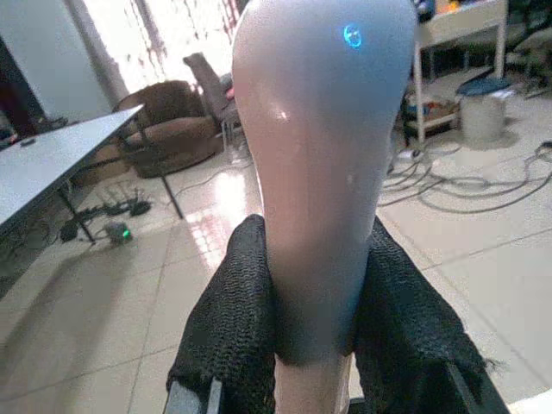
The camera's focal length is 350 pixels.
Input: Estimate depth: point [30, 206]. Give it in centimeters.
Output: 75.2
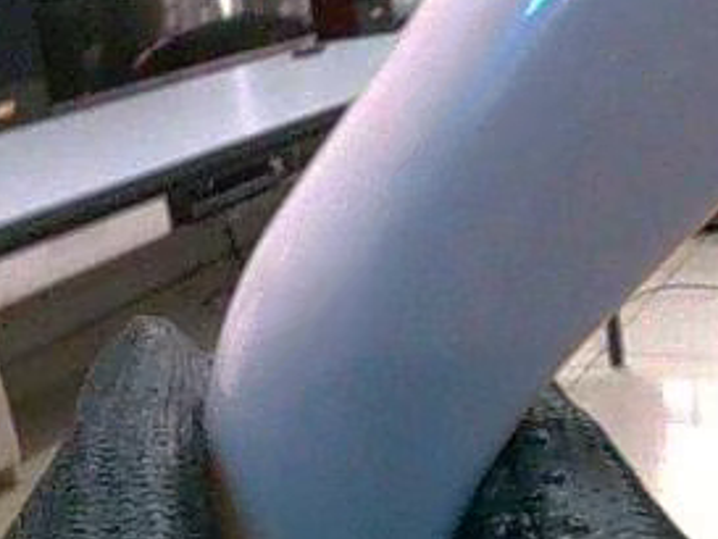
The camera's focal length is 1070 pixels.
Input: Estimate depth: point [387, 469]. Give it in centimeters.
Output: 7.2
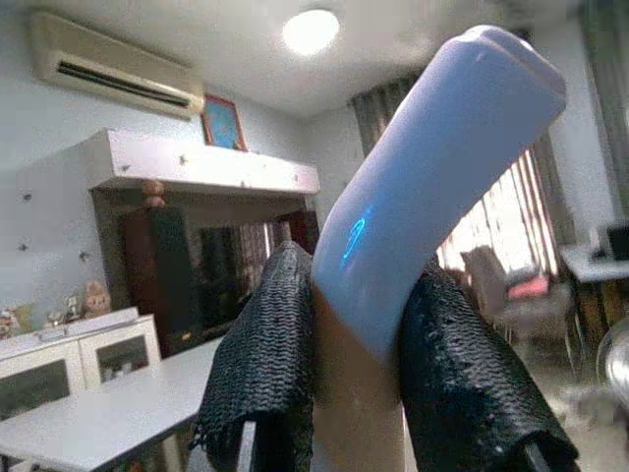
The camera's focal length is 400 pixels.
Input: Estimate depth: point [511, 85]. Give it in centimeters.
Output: 6.8
